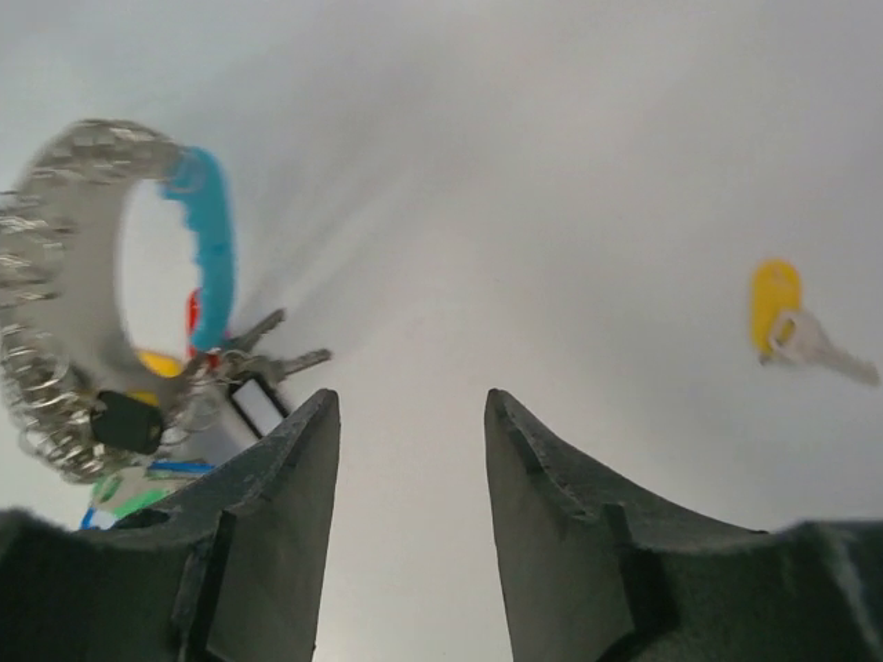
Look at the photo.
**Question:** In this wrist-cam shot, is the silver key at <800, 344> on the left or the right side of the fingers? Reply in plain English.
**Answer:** Compared with the jaws, the silver key at <800, 344> is off to the right.

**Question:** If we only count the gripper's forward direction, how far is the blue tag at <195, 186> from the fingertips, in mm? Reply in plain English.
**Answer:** For the fingertips to be even with the blue tag at <195, 186>, the arm must advance 112 mm.

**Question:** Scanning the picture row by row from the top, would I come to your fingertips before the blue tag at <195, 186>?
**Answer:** No.

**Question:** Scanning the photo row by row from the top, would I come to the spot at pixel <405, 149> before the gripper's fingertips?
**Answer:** Yes.

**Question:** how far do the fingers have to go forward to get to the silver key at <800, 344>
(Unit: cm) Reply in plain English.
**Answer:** The approach-axis offset between the TCP and the silver key at <800, 344> is 9.6 cm.

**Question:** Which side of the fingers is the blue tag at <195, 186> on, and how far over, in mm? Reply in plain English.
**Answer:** The lateral offset of the blue tag at <195, 186> from the gripper fingertips is 86 mm to the left.

